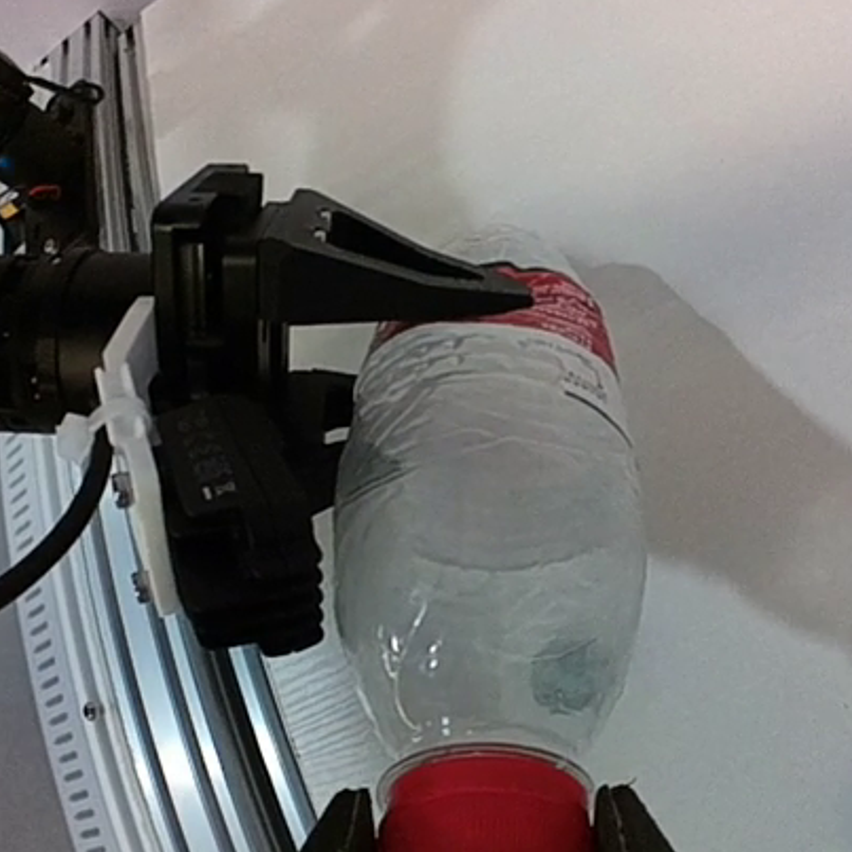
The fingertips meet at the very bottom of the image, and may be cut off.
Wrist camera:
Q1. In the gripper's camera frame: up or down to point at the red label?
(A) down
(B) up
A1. (B) up

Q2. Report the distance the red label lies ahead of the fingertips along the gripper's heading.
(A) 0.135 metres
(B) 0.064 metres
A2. (A) 0.135 metres

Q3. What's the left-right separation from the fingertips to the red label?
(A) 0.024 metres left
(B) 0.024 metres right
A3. (B) 0.024 metres right

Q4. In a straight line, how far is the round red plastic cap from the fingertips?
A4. 0.011 metres

